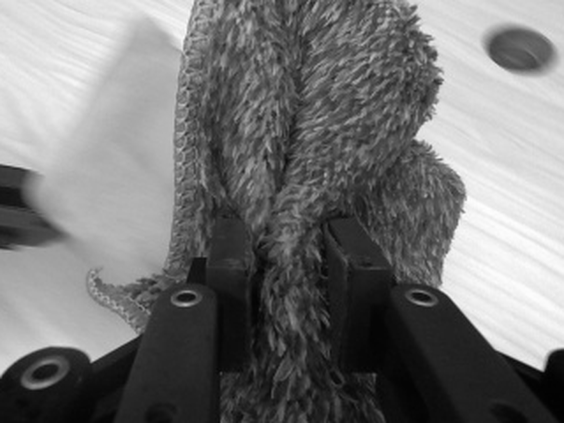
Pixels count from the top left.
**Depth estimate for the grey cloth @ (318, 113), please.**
Depth: 9.6 centimetres.

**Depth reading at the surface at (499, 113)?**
About 28.3 centimetres.

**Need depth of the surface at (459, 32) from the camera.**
31.5 centimetres or so.

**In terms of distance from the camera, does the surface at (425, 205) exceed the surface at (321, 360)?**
Yes

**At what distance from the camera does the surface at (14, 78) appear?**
It's 29.5 centimetres away.

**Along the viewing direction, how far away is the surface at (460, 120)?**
Maybe 28.0 centimetres.

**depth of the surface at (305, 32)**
Looks like 10.0 centimetres.

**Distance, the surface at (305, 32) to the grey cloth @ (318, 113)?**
My estimate is 2.3 centimetres.

